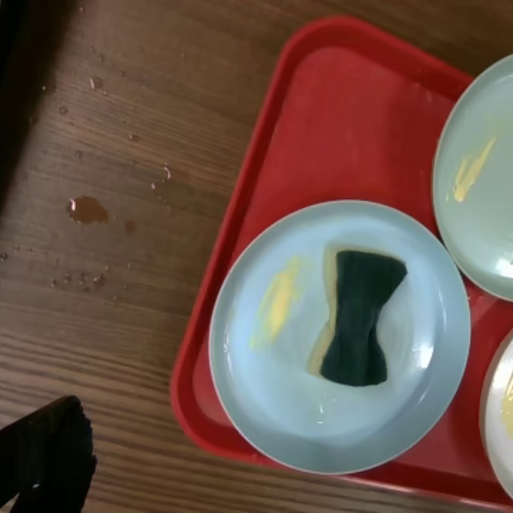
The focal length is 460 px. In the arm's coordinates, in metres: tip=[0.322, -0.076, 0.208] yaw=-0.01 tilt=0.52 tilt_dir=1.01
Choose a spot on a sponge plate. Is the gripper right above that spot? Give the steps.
Sponge plate: at (335, 342)
Going straight down, the gripper lands at: (227, 303)
Offset right in the picture ≈ 0.075 m
Offset up in the picture ≈ -0.031 m
Picture right, in the arm's axes = (cos(yaw), sin(yaw)) = (cos(-0.01), sin(-0.01)) = (1.000, -0.010)
Picture up, in the arm's axes = (-sin(yaw), cos(yaw)) = (0.010, 1.000)
Move = offset right × picture right + offset up × picture up = 0.075 × (1.000, -0.010) + (-0.031) × (0.010, 1.000) = (0.075, -0.032) m
Target = tip + move = (0.322, -0.076) + (0.075, -0.032) = (0.397, -0.108) m
Distance to move = √(0.075² + (-0.032)²) = 0.082 m
Lined up (within 0.02 m)? 0.082 ≥ 0.02, so no
